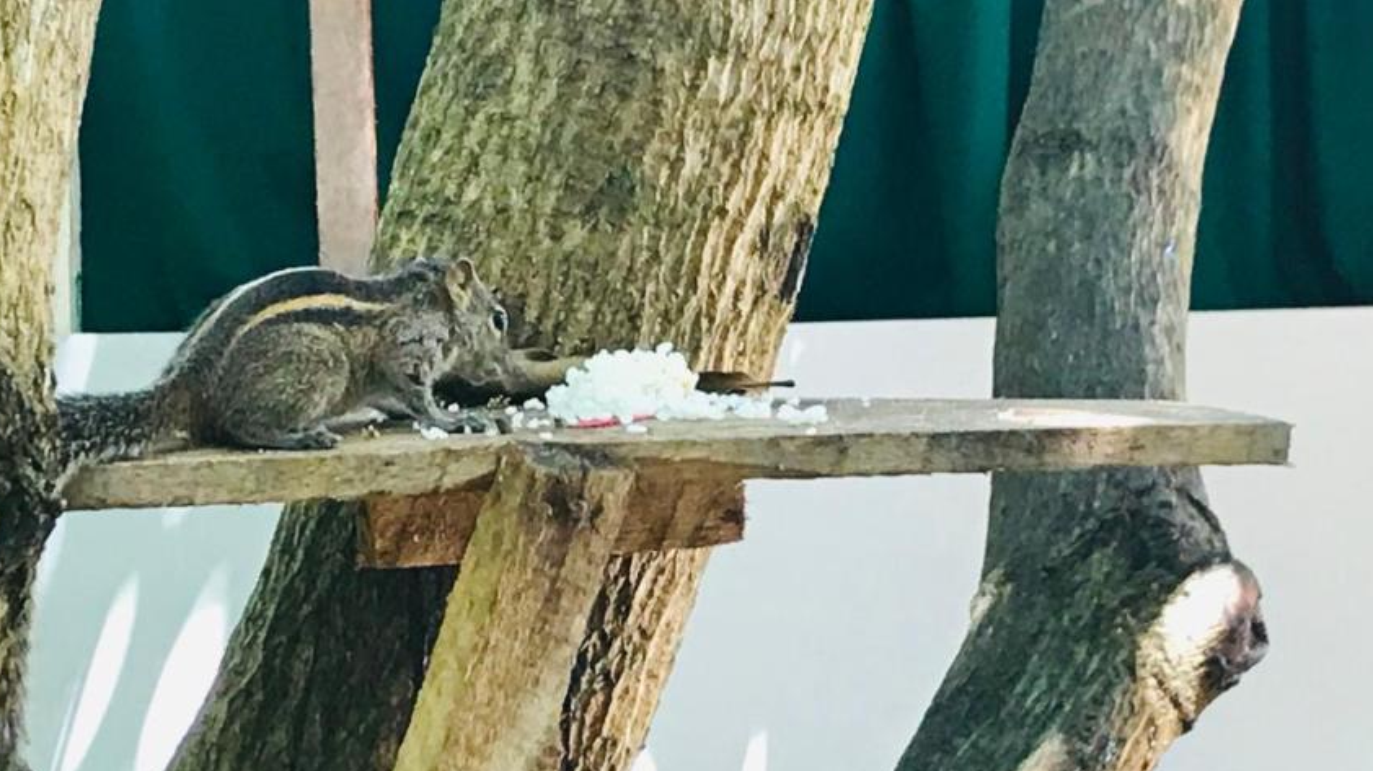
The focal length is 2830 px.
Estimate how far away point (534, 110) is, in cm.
128.5
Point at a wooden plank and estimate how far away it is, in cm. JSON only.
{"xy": [723, 449], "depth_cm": 109.3}
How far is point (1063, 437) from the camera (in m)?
1.136
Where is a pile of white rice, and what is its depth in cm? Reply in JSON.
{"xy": [649, 395], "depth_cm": 121.1}
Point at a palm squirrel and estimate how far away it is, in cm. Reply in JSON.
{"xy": [302, 365], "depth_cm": 122.9}
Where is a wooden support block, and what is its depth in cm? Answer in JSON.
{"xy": [635, 532], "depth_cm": 117.6}
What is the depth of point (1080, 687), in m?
1.428
